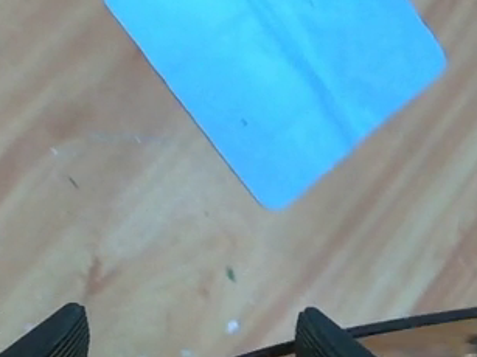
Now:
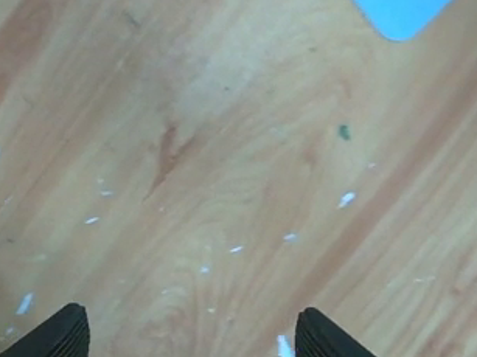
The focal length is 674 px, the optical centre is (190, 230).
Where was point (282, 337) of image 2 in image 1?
out of view
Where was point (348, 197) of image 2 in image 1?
[233, 325]
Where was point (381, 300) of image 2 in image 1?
out of view
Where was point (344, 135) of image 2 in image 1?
[231, 277]
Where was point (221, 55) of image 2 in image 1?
[138, 211]
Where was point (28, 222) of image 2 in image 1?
out of view
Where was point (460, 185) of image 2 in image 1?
hidden
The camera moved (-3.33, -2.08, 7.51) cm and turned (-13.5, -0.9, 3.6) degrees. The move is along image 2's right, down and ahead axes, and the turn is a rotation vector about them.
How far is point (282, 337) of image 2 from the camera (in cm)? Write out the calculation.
Same point in image 1: out of view, so can't triangulate
Estimated depth ≈ 26.2 cm
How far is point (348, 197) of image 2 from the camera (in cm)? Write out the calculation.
Same point in image 1: (233, 325)
Lens distortion: small
With the camera's turn undone = (233, 325) rotated by (13.5, 0.9, -3.6) degrees = (244, 162)
Disparity in x = 244 − 348 = -104 px
Pixels from centre = 244 − 190 = 54 px
Depth = (focal length × move right − pixels from centre × move ahead) / disparity = (674 × (-3.33) − 54 × 7.51) / (-104) = (-2244.42 − 405.54) / (-104) = -2649.96 / (-104) = 25.5 cm
